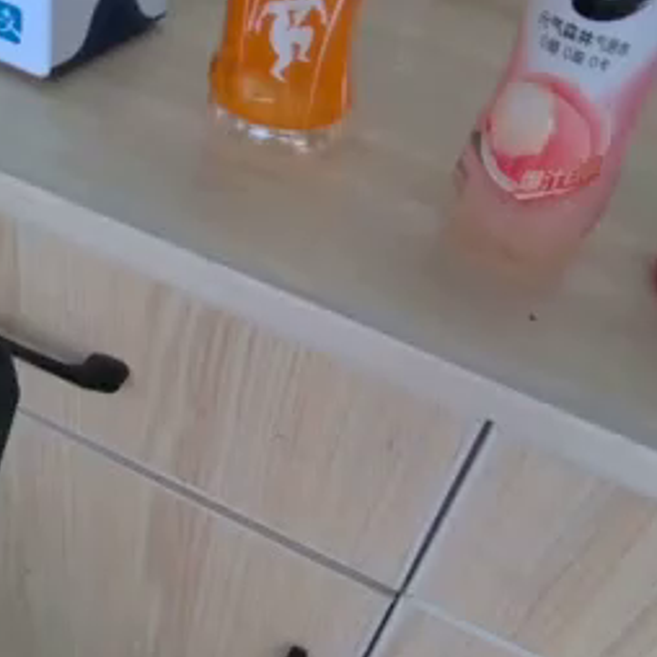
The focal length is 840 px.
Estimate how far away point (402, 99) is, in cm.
47.1
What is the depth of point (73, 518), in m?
0.555
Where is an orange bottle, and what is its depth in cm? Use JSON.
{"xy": [290, 29], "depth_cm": 35.6}
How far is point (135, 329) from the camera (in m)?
0.393
